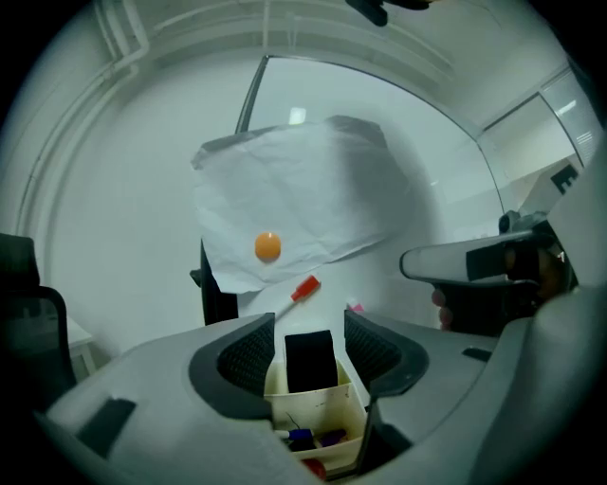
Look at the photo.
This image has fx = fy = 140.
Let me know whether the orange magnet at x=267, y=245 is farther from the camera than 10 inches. No.
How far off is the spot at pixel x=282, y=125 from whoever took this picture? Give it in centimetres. 17.8 centimetres.
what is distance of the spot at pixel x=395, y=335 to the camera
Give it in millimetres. 49 millimetres.
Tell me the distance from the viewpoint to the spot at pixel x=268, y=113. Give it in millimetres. 190 millimetres.
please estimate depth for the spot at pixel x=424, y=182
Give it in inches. 8.5 inches.
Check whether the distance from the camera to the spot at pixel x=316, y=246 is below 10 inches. Yes.
